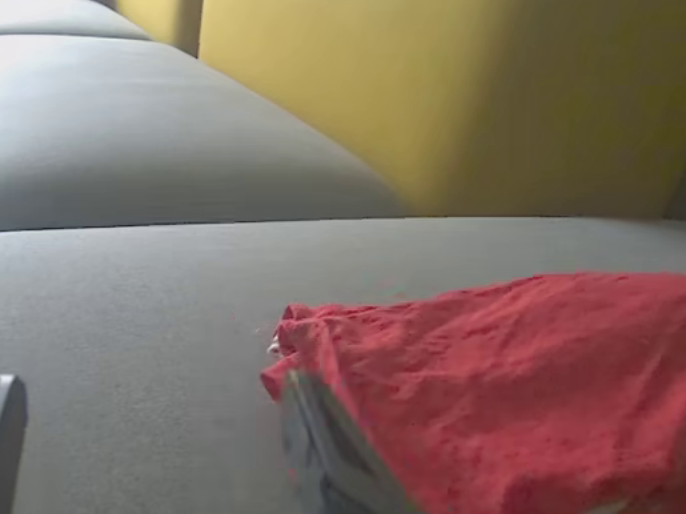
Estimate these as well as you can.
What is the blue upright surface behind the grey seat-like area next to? The upright surface at the back is yellow, not blue, and it stands next to the grey surfaces.
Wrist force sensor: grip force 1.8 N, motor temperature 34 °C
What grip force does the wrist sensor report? 1.8 N
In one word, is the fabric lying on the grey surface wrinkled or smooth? Wrinkled
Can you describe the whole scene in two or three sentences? A crumpled red cloth lies on a smooth grey surface, with the tip of a gripper finger in front of it and part of another at the left edge. Behind it are more rounded grey surfaces and a yellow upright surface, partly in shadow.
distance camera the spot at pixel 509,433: 10.8in or so.
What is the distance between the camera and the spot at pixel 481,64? Roughly 31.9in.
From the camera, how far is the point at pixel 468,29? The camera is 32.2in from the point at pixel 468,29.
